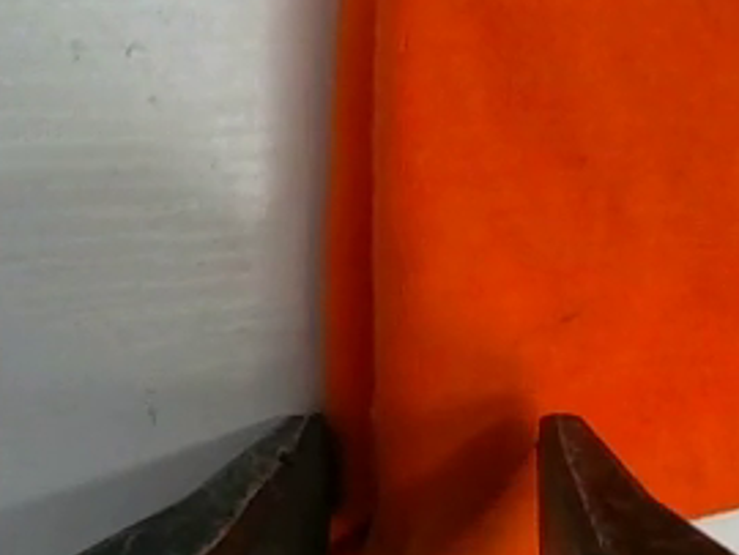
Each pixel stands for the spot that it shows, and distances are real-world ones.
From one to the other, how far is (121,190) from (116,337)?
0.061 ft

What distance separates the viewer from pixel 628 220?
156 millimetres

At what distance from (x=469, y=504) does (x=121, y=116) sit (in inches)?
2.91

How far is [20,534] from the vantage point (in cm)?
13.7

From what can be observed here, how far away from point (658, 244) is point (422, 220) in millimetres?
42

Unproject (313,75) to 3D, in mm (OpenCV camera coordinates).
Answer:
(-7, -25, 135)

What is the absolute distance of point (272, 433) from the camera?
13.5cm

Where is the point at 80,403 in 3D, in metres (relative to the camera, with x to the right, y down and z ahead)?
(-0.035, 0.016, 0.135)

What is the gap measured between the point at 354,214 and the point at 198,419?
3.4 centimetres

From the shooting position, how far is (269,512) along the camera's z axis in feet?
0.377

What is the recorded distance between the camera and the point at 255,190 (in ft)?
0.448

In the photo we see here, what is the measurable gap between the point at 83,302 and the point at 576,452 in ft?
0.200

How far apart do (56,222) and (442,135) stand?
4.8 centimetres

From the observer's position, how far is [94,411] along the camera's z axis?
0.446ft

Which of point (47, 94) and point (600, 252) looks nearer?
point (47, 94)

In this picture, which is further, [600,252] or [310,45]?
[600,252]

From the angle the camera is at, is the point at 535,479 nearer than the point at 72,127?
No

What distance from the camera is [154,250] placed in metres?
0.133

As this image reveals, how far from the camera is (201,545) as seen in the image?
96 mm

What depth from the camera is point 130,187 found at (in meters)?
0.129

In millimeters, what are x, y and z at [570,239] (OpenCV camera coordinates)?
(29, -5, 152)
